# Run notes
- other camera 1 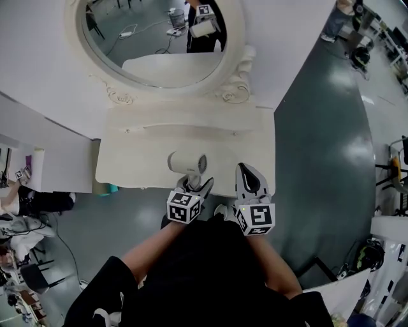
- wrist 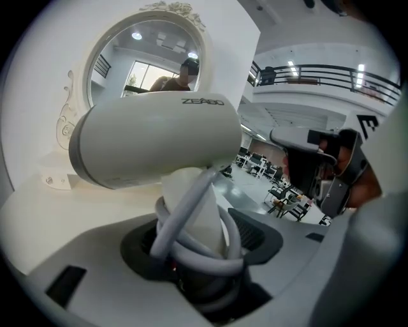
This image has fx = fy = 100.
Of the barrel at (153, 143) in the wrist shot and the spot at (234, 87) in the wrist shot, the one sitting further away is the spot at (234, 87) in the wrist shot.
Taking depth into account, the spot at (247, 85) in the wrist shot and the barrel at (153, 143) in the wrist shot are 2.9m apart.
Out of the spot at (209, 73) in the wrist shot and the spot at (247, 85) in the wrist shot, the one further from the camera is the spot at (247, 85) in the wrist shot.
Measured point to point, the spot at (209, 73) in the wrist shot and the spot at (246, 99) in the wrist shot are 2.5m apart.
